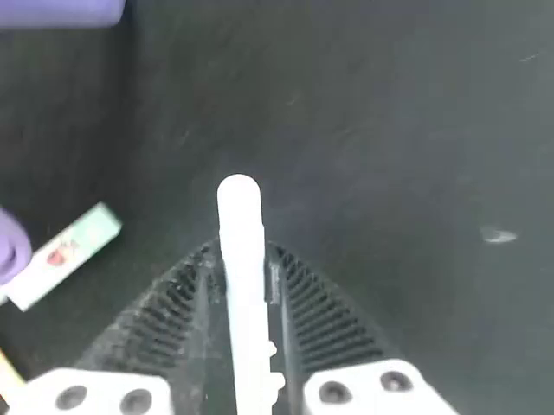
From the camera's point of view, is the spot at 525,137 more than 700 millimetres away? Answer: no
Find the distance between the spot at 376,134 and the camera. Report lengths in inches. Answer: Roughly 10.3 inches from the viewpoint.
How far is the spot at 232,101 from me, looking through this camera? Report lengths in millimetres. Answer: Around 234 millimetres.
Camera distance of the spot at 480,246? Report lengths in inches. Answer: It's 11.4 inches away.
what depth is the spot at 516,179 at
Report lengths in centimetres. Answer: I'd estimate 29.7 centimetres.
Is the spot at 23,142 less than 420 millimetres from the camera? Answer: yes
